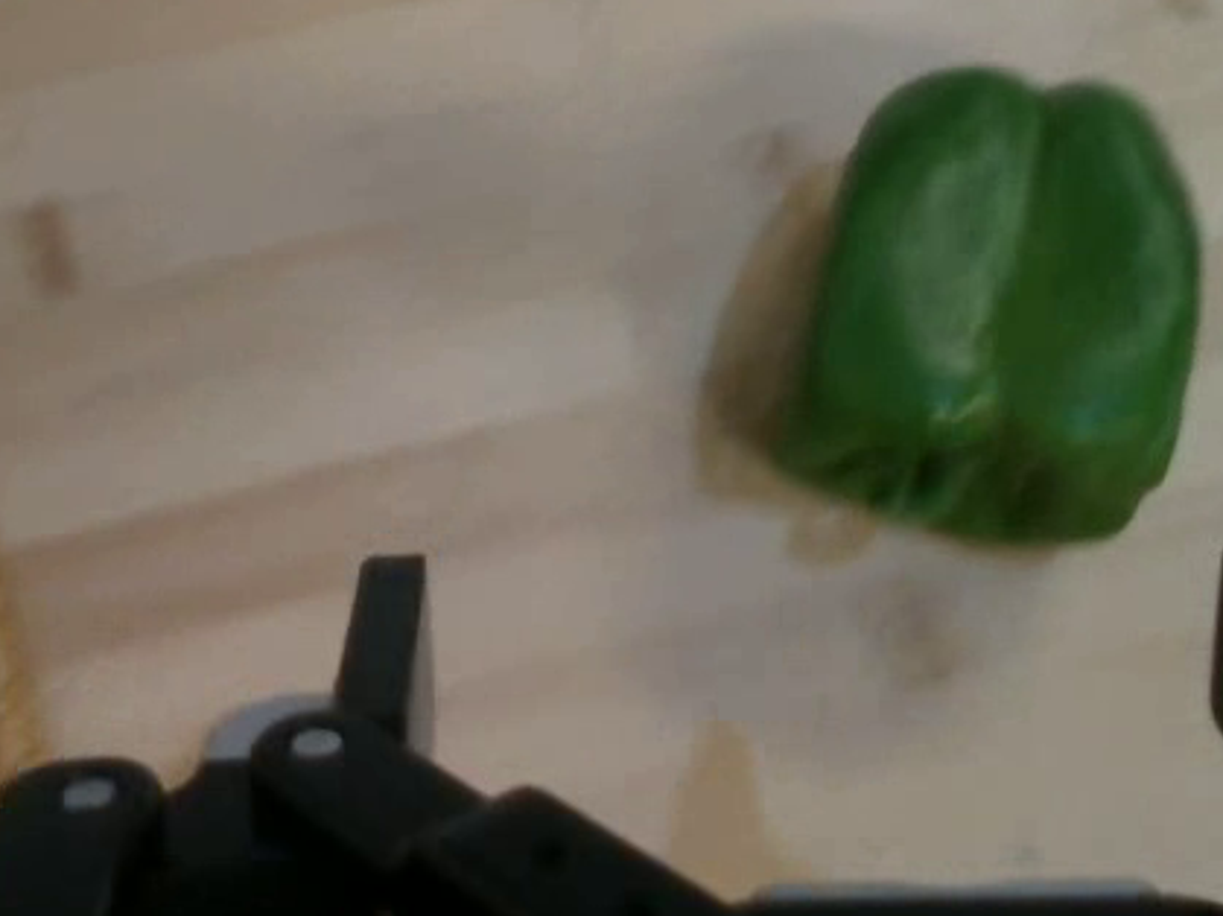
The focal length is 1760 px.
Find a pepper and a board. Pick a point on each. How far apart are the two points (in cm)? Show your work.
Pepper: at (993, 313), depth ≈ 29.8 cm
Board: at (366, 269), depth ≈ 36.5 cm
Difference across the image ≈ 11.1 cm
Depth difference = 36.5 - 29.8 = 6.7 cm
Total distance = √(difference across the image² + depth difference²) = √(11.1² + 6.7²) = 13.0 cm
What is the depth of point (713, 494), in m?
0.353
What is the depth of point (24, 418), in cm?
35.3
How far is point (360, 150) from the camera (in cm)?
37.4
